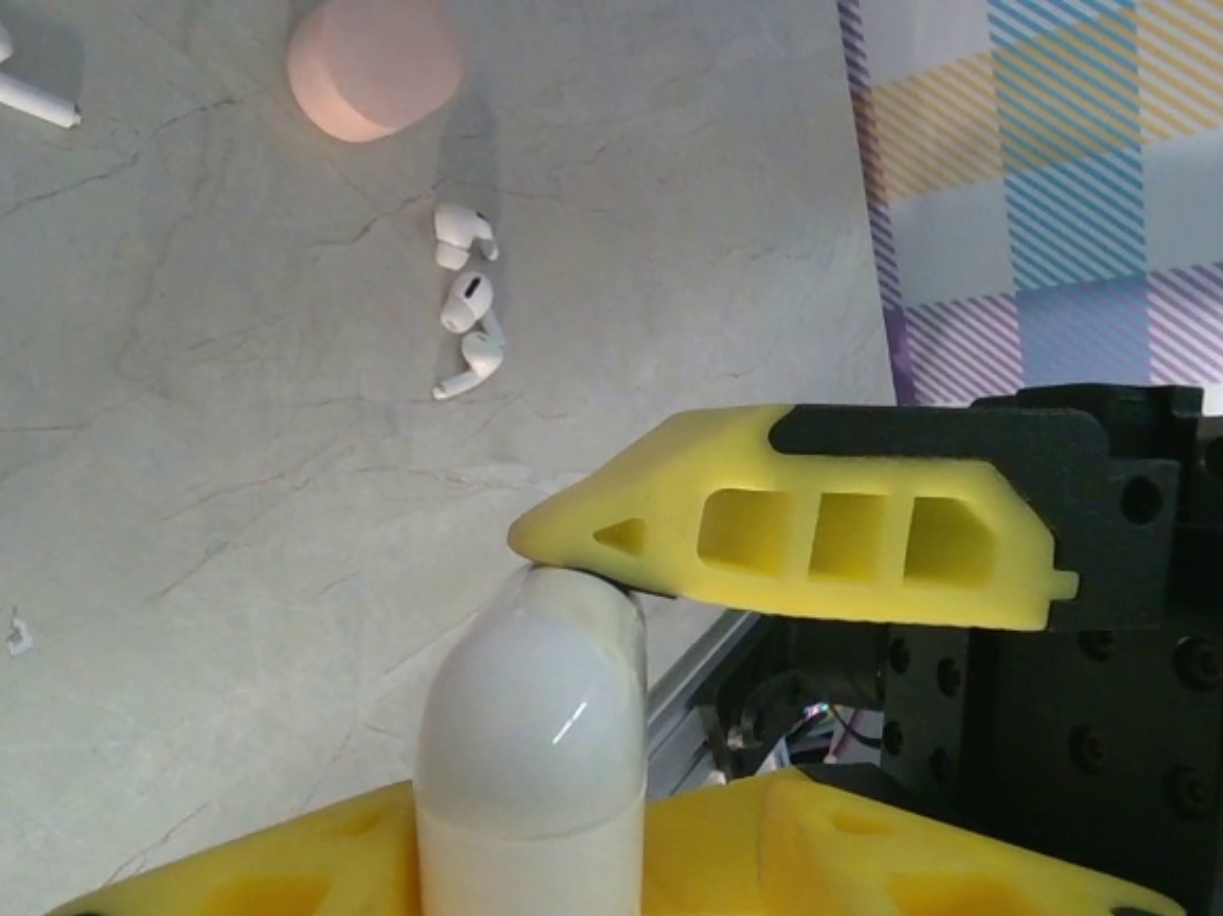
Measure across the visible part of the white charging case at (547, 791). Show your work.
Real size ≈ 2.2 cm
Edges: (413, 791), (646, 791)
Size in the image = 646 - 413 = 233 px
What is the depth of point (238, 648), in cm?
24.7
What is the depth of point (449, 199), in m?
0.31
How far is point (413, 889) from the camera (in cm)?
7.9
